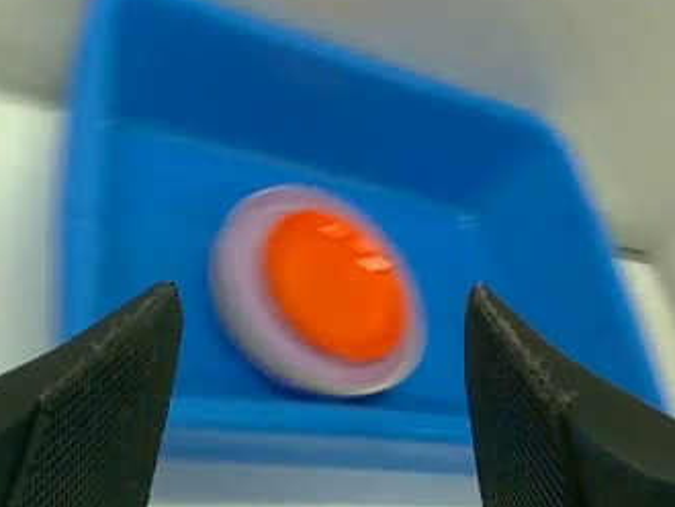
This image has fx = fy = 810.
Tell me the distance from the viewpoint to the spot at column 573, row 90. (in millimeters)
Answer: Approximately 822 mm.
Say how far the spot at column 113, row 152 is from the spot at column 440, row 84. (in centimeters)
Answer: ~31.2 cm
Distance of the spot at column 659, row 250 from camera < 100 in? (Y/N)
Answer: Y
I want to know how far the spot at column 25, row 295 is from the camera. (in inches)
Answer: 23.4 in or so.
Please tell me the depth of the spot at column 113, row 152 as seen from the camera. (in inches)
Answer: 27.6 in.
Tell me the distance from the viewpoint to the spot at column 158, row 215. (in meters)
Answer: About 0.692 m from the camera.
